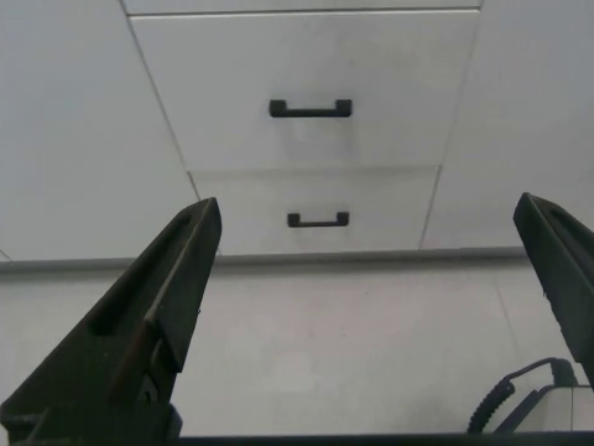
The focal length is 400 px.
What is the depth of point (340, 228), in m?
0.702
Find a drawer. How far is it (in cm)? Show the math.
Location: (379, 60)
Opposite edges: (159, 94), (459, 87)
Size in pixels = sqrt((459 - 159)^2 + (94 - 87)^2) = 300 px
Actual size ≈ 36.6 cm
Distance from the camera = focal length * actual size / size in pixels = 400 * 36.6 / 300 = 48.8 cm
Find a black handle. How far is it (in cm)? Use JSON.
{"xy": [280, 110], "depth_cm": 49.4}
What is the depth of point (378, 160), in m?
0.583
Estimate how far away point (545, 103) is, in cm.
52.7
